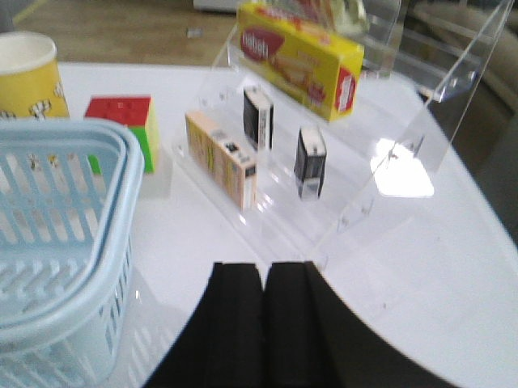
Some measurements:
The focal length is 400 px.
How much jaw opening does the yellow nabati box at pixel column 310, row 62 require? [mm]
88mm

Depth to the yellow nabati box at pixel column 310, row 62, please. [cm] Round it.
45cm

